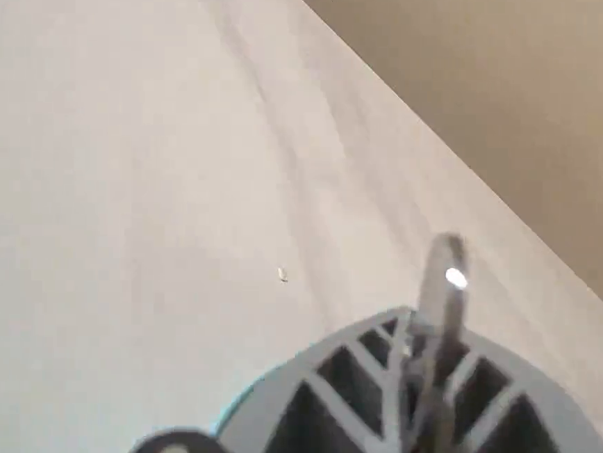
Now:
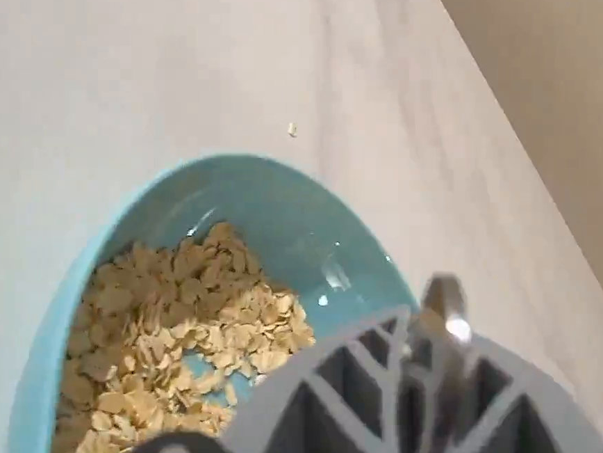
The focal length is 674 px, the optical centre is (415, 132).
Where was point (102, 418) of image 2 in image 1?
out of view
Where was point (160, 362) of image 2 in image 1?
out of view
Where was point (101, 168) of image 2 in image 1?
[98, 377]
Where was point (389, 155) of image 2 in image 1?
[383, 267]
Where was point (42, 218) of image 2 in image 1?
[51, 447]
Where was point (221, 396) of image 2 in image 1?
out of view
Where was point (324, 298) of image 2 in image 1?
hidden
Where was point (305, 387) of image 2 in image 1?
on the gripper
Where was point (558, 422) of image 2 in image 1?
on the gripper
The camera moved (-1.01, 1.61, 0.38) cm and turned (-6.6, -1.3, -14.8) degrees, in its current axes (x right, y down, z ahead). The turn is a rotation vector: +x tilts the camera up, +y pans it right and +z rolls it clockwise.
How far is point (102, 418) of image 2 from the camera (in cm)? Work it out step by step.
In image 1: out of view, so can't triangulate
Estimated depth: about 16.8 cm
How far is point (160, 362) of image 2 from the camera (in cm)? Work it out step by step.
In image 1: out of view, so can't triangulate
Estimated depth: about 20.2 cm
